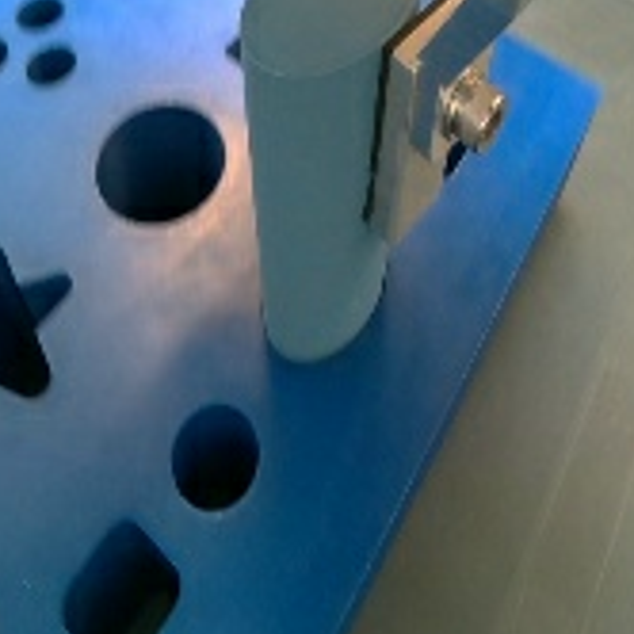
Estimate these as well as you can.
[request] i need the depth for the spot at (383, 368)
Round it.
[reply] 0.17 meters
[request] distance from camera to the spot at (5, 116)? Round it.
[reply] 0.21 meters
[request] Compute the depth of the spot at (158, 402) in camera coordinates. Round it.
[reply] 0.16 meters
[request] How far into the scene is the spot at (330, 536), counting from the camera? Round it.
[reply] 0.15 meters
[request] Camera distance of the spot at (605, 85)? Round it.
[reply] 0.30 meters
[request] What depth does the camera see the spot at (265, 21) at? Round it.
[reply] 0.11 meters
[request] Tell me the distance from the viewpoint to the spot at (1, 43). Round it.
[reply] 0.22 meters
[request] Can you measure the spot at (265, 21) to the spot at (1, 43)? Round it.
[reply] 0.16 meters
